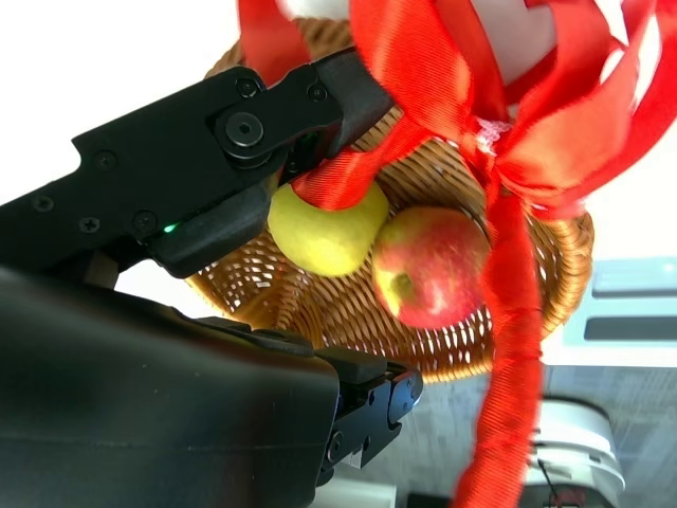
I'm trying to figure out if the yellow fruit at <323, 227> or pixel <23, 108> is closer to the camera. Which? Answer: The yellow fruit at <323, 227>
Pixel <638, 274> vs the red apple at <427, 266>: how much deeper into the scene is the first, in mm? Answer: 75 mm
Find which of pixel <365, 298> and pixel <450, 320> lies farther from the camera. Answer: Pixel <365, 298>
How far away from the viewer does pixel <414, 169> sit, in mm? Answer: 219 mm
